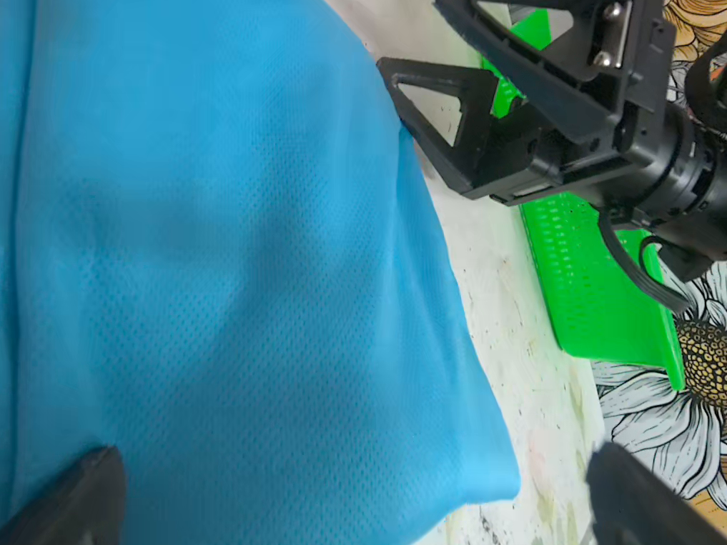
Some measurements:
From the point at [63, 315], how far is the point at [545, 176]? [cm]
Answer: ~20.1 cm.
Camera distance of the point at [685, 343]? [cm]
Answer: ~64.4 cm.
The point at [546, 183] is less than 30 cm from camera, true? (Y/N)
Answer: Y.
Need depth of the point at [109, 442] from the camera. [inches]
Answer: ~3.9 in.
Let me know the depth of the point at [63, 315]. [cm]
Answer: ~9.5 cm.
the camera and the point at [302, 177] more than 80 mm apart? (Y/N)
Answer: Y.
